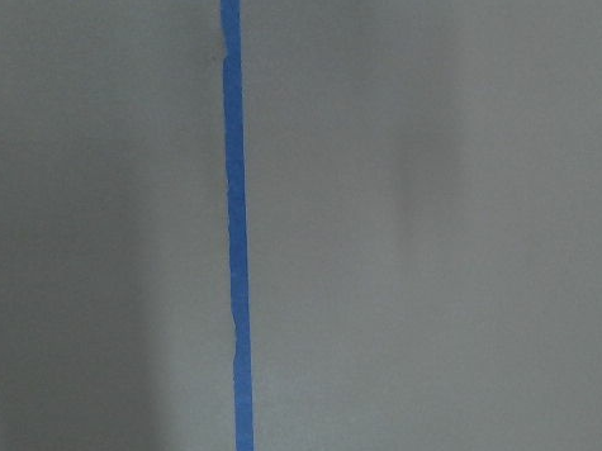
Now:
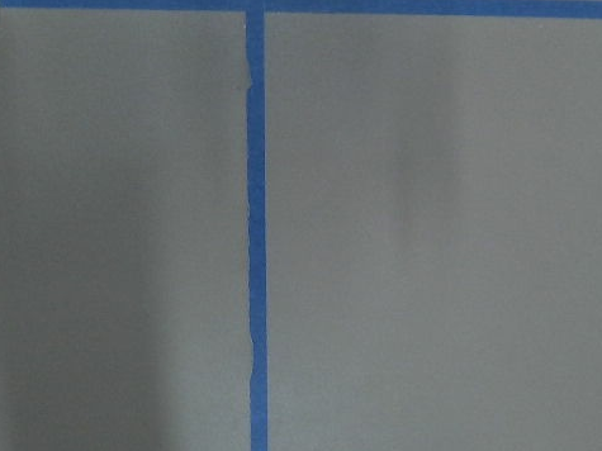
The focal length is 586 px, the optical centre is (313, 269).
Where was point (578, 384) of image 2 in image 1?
[571, 361]
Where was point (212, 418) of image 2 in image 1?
[195, 402]
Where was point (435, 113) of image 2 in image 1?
[420, 82]
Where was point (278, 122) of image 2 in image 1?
[256, 94]
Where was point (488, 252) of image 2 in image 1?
[477, 226]
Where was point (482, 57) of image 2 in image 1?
[468, 22]
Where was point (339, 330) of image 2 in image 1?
[324, 309]
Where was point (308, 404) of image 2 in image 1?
[294, 386]
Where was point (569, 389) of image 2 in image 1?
[562, 366]
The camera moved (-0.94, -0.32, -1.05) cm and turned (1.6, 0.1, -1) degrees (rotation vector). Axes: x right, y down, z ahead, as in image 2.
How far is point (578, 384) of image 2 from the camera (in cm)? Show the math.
Same point in image 1: (571, 361)
Lens distortion: small
Without the rotation = (571, 361) rotated by (-1.6, -0.1, 1) degrees = (569, 382)
Disparity in x = 569 - 578 = -9 px, too small to triangulate
Depth by eye: about 34.3 cm
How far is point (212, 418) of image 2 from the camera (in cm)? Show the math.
Same point in image 1: (195, 402)
Lens distortion: small
Without the rotation = (195, 402) rotated by (-1.6, -0.1, 1) degrees = (191, 417)
Disparity in x = 191 - 212 = -21 px
Pixels from centre = 191 - 313 = -122 px
Depth = (focal length * move right - pixels from centre * move ahead) / disparity = (586 * (-0.94) - (-122) * (-1.05)) / (-21) = (-550.84 - 128.1) / (-21) = -678.94 / (-21) = 32.3 cm
